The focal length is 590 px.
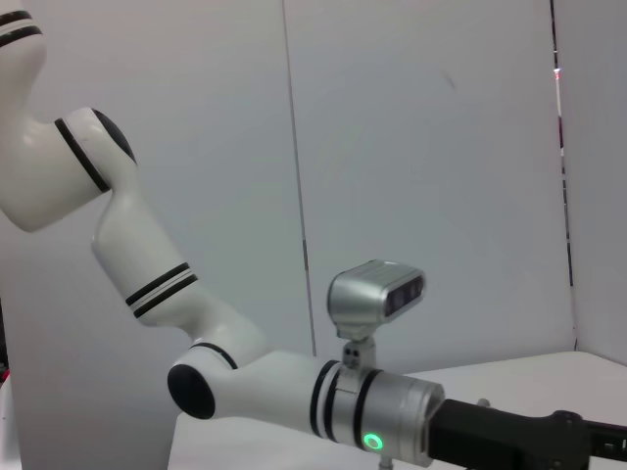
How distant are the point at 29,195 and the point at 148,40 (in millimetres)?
395

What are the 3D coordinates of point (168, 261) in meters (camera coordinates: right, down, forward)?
(-0.127, 0.022, 0.501)

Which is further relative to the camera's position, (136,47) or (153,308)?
(136,47)

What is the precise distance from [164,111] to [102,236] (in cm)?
35.8

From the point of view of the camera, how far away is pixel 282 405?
1.558 ft

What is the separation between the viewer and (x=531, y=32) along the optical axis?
876 millimetres

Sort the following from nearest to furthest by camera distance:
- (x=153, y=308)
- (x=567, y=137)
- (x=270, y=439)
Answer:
(x=153, y=308) < (x=270, y=439) < (x=567, y=137)

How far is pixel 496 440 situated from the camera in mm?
405

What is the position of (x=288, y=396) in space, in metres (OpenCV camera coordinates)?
(-0.025, 0.127, 0.473)

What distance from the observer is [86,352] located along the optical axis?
80.7 cm

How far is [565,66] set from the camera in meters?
0.868

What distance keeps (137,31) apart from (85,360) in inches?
17.55

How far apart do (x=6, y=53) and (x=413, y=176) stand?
1.843 ft

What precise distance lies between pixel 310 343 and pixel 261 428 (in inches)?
6.19

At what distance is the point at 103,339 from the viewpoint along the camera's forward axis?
0.809 m

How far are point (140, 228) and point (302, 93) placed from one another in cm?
40.9

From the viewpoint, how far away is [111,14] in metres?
0.784

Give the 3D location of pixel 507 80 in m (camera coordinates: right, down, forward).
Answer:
(0.275, -0.229, 0.876)

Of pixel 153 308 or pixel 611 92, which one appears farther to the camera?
pixel 611 92

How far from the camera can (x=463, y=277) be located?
2.929 ft

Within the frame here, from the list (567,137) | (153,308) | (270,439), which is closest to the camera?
(153,308)

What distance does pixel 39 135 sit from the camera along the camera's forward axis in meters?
0.474
